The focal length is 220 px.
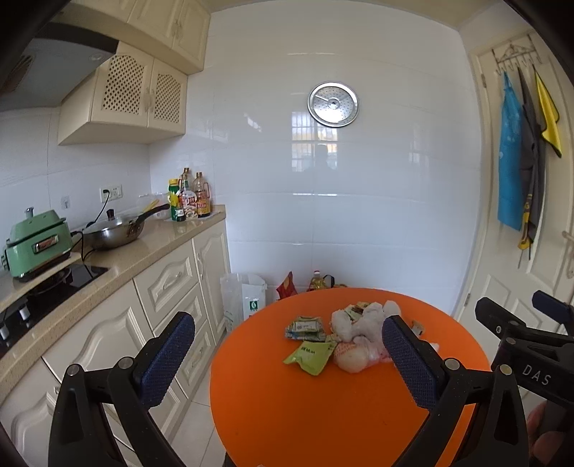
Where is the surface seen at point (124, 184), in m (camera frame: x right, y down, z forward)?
(-1.064, -0.398, 1.147)

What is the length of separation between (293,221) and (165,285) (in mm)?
833

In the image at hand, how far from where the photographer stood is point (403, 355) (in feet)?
0.33

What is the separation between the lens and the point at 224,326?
1449 millimetres

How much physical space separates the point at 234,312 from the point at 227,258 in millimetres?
374

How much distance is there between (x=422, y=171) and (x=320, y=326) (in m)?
1.20

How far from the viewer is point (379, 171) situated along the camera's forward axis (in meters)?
1.23

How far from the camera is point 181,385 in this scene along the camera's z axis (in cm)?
87.8

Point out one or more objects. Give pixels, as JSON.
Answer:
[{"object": "green wrapper", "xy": [310, 356]}]

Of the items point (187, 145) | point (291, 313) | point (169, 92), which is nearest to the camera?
point (291, 313)

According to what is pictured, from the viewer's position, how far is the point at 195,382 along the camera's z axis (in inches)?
39.59

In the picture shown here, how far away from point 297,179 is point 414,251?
0.88 metres

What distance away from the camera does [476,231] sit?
3.936 feet

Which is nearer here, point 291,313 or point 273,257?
point 291,313

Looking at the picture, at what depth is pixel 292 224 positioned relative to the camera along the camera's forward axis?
4.605ft

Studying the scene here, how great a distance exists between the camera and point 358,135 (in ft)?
3.88

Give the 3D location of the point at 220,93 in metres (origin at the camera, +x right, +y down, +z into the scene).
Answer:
(-0.449, -0.987, 1.189)

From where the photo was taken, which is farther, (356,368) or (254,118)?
(254,118)
